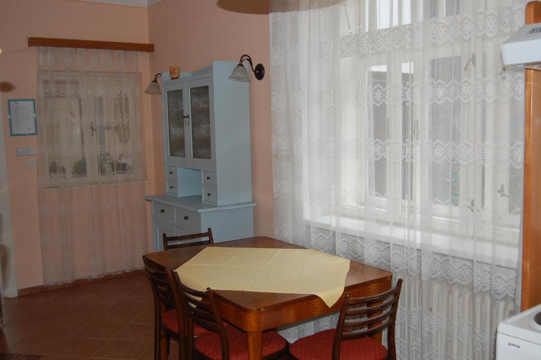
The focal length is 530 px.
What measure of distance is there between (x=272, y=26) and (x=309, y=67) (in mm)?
479

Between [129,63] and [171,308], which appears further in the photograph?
[129,63]

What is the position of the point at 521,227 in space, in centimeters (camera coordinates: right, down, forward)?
(108, 20, 227)

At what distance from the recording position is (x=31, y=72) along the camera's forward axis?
15.7 ft

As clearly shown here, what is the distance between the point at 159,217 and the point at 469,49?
9.76 ft

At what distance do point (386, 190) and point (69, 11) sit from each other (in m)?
3.66

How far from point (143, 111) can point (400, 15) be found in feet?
11.1

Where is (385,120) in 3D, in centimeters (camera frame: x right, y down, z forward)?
(62, -32, 283)

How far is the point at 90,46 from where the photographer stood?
4.93 metres

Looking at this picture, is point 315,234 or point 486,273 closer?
point 486,273

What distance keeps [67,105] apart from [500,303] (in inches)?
160

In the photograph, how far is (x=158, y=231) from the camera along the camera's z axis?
4.55 metres

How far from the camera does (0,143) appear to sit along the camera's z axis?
464cm

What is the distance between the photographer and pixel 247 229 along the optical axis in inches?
160

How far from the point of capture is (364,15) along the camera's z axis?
289cm

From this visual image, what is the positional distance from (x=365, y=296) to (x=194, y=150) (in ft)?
7.04

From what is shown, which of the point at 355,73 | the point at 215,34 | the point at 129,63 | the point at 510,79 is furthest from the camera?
the point at 129,63

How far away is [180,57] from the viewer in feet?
16.1

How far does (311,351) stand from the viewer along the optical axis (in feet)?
8.02

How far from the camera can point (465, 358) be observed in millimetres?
2572

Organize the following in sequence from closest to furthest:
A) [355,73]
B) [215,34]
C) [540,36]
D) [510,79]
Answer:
1. [540,36]
2. [510,79]
3. [355,73]
4. [215,34]

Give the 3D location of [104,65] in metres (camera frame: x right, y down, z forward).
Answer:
(-1.59, -1.09, 5.07)

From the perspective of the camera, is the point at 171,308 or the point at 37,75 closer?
the point at 171,308
